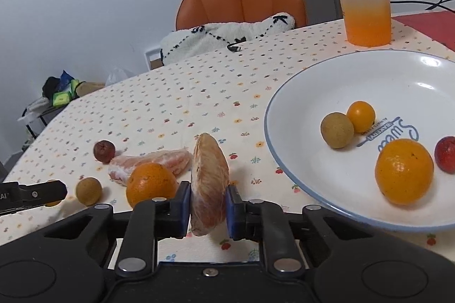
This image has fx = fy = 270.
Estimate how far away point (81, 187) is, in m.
0.221
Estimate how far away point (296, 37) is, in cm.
43.6
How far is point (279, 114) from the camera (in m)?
0.198
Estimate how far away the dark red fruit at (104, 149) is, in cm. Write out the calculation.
True size ≈ 2.6 cm
Endpoints: (104, 140), (104, 164)
Apparent size = 164 - 140 = 24 px
Distance from the camera = focal length · true size / apparent size = 270 · 2.6 / 24 = 29.2 cm
